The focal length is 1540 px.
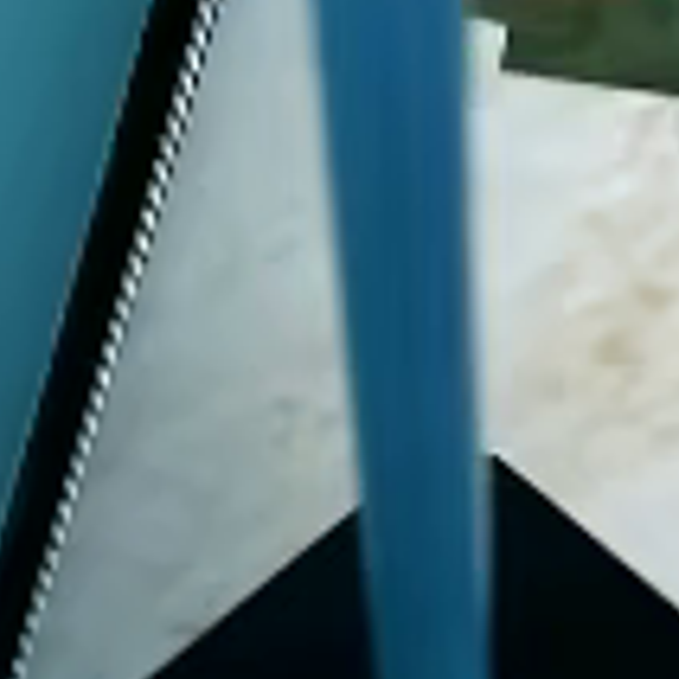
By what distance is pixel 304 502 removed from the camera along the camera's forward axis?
35.6 centimetres

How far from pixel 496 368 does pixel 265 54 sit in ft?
0.293

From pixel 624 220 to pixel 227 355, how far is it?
0.100 m

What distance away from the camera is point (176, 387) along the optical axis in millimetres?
371

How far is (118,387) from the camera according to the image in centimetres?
37.8

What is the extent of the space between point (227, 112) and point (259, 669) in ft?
0.834

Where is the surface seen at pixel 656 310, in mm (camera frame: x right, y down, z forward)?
(66, -6, 320)

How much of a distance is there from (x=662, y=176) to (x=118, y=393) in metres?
0.144

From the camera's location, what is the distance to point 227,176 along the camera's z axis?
359 millimetres

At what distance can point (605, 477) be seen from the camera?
32.8 centimetres

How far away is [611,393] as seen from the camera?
12.84 inches

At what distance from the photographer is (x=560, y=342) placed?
1.082 feet

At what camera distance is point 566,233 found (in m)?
0.327

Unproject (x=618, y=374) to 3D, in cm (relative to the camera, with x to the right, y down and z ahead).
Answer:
(5.9, 0.8, 32.5)

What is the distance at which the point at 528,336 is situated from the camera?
333 mm

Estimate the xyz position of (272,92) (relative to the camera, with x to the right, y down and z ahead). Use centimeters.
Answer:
(-1.5, -5.7, 35.2)
